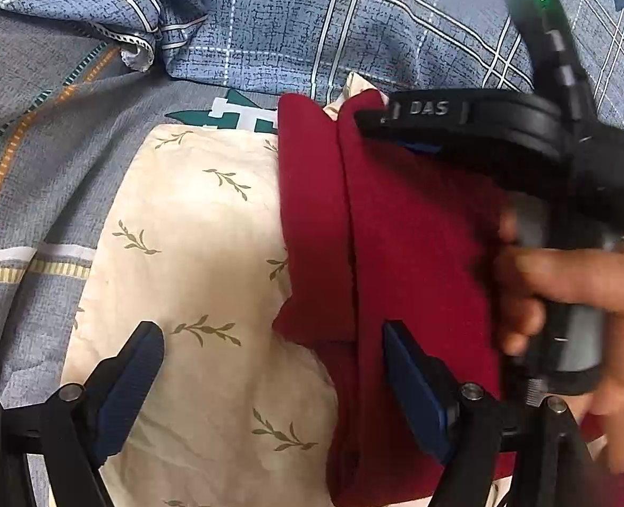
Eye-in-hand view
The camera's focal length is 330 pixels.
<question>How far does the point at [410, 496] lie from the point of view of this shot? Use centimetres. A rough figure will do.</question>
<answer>9 cm</answer>
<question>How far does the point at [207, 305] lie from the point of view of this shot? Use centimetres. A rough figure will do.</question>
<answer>13 cm</answer>
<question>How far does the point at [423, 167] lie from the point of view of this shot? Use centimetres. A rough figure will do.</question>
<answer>16 cm</answer>
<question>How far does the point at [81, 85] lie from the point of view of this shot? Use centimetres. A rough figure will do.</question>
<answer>13 cm</answer>
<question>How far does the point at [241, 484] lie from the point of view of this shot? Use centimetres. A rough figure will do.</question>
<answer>9 cm</answer>
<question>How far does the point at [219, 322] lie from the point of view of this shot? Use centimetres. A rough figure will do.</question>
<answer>12 cm</answer>
